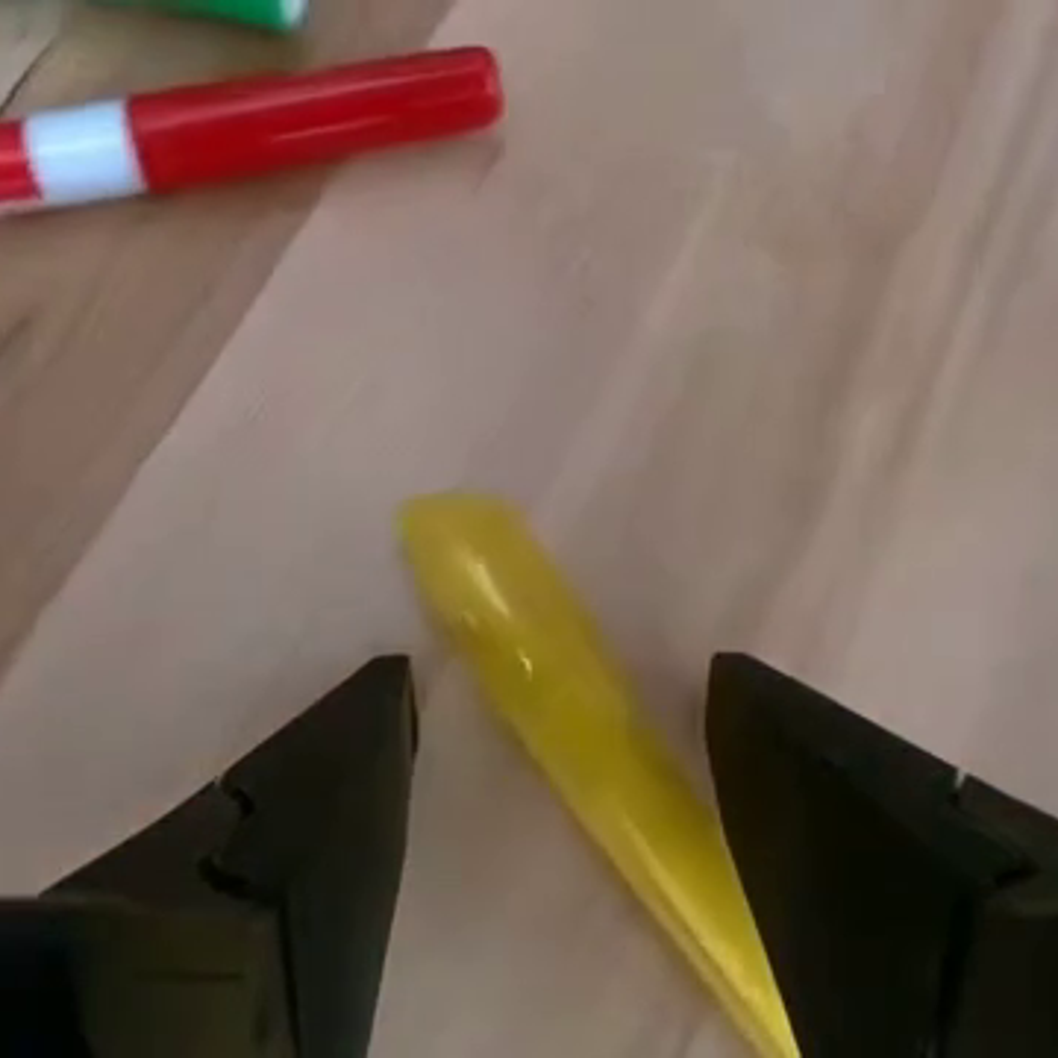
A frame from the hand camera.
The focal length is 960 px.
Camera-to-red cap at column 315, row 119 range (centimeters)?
11.7 cm
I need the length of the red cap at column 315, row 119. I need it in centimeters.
4.5 cm
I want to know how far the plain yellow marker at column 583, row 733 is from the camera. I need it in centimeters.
10.7 cm
